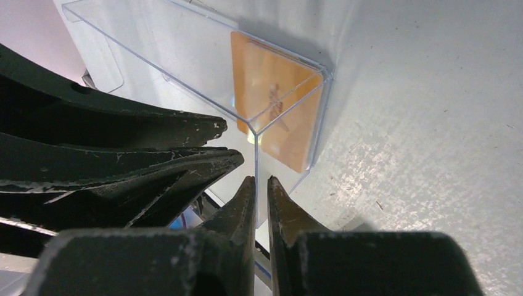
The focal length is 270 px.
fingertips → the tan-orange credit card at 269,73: 69 mm
